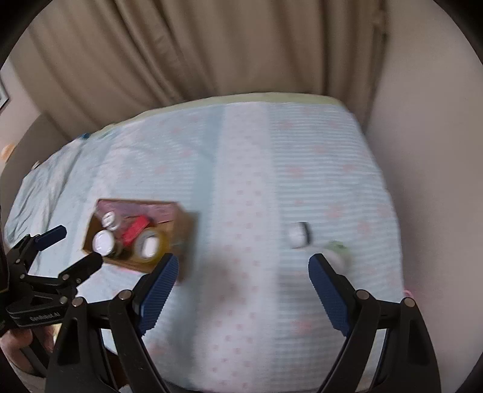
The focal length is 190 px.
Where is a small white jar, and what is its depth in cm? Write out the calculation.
Location: (297, 234)
Opposite edges: (296, 222), (302, 248)
Apparent span = √((302 − 296)² + (248 − 222)²) = 27 px
True span ≈ 5.7 cm
Distance = focal length × true span ÷ apparent span = 190 × 5.7 ÷ 27 = 40.1 cm
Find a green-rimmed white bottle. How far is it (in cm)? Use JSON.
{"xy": [338, 252], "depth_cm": 31.4}
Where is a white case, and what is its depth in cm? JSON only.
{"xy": [149, 246], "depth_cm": 42.9}
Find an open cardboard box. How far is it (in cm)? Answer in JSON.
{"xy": [184, 230], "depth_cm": 43.3}
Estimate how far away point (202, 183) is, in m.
0.520
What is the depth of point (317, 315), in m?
0.311
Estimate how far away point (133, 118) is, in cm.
81.1
